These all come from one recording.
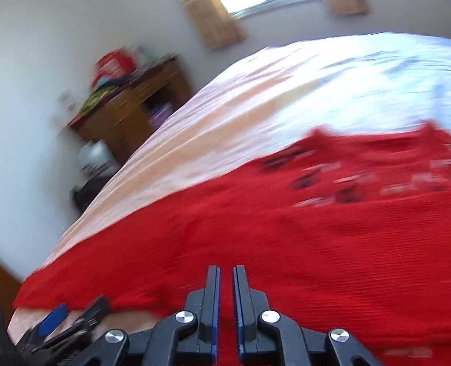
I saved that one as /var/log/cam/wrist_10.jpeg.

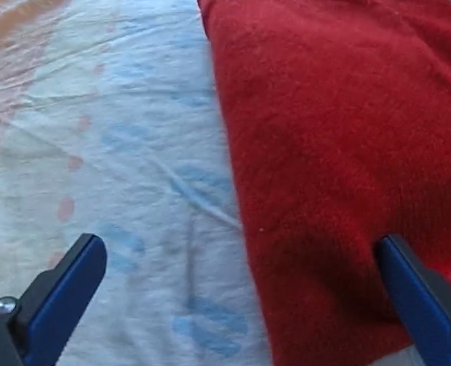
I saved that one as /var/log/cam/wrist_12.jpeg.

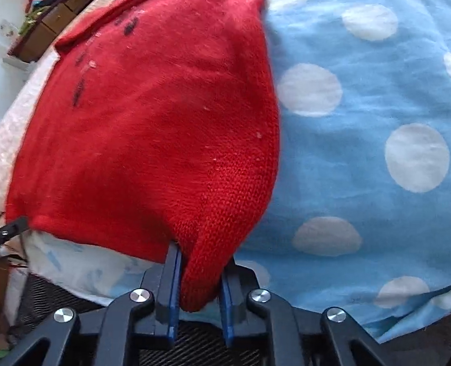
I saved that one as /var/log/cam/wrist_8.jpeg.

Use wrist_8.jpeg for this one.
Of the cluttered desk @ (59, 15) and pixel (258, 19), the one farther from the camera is the cluttered desk @ (59, 15).
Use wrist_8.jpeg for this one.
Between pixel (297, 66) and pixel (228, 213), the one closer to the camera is pixel (228, 213).
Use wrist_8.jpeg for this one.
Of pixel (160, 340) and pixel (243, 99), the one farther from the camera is pixel (243, 99).
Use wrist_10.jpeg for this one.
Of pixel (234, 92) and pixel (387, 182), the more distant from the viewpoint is pixel (234, 92).
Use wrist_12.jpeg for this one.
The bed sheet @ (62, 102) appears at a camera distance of 0.7 feet.
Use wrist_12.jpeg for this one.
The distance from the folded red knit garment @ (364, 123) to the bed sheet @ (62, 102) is 0.6 feet.
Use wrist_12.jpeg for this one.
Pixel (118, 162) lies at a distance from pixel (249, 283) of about 0.3 feet.
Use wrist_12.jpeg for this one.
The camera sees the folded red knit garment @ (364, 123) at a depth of 0.4 feet.
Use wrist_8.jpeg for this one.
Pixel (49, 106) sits 0.8 feet from the camera.
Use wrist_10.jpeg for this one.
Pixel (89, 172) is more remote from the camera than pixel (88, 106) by 1.1 feet.
